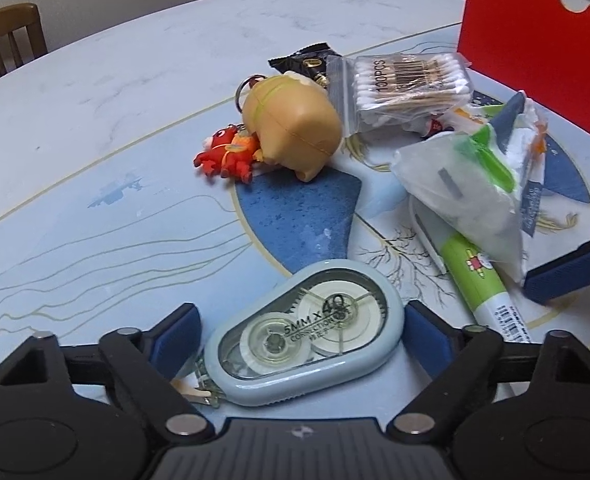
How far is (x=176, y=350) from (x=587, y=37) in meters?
0.359

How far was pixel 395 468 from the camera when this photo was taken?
0.051 meters

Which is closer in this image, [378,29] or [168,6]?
[378,29]

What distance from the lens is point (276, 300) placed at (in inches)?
5.90

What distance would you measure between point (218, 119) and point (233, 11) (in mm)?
271

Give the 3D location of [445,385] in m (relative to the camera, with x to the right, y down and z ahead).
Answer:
(0.032, 0.031, 0.075)

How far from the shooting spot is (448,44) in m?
0.372

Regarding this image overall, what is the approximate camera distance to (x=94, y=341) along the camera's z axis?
15.9 centimetres

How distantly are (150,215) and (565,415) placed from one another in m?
0.209

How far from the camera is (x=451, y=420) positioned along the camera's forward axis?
0.063m

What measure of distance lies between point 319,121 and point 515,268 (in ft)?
0.405

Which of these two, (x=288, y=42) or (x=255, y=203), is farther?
(x=288, y=42)

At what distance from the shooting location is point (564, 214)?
20.5cm

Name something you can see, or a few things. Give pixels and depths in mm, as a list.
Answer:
- pale blue correction-tape dispenser [305,333]: 142 mm

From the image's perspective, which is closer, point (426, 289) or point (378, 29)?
point (426, 289)

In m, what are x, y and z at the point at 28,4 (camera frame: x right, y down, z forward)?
(-0.687, -0.581, 0.676)

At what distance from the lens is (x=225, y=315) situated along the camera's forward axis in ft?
0.558

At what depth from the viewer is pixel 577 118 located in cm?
27.0
